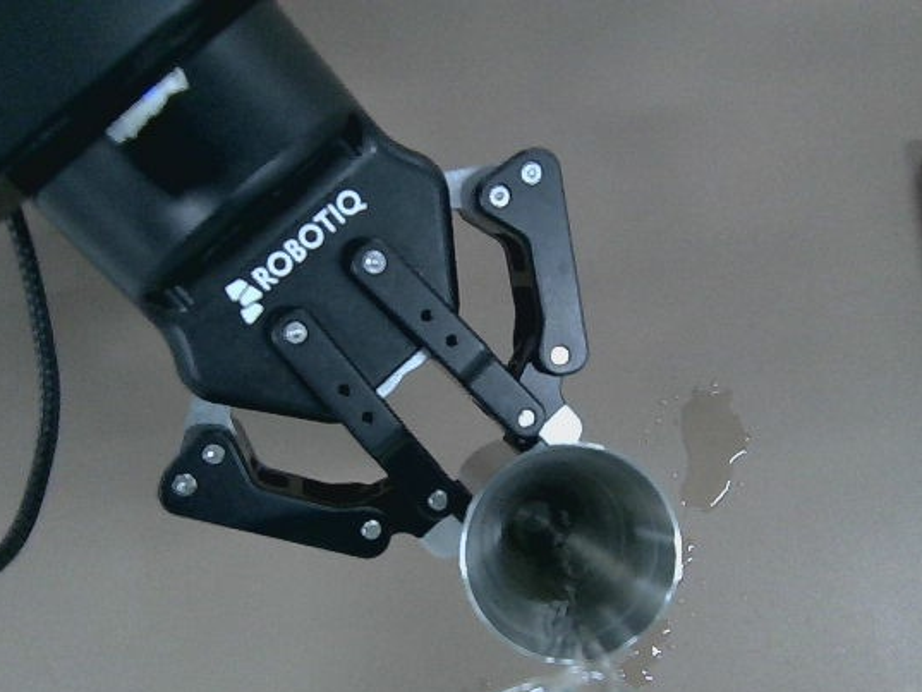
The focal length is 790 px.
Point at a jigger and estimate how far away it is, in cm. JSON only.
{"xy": [572, 536], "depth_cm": 22.2}
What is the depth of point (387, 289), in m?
0.202
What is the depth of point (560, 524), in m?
0.229
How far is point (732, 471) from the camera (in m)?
0.397
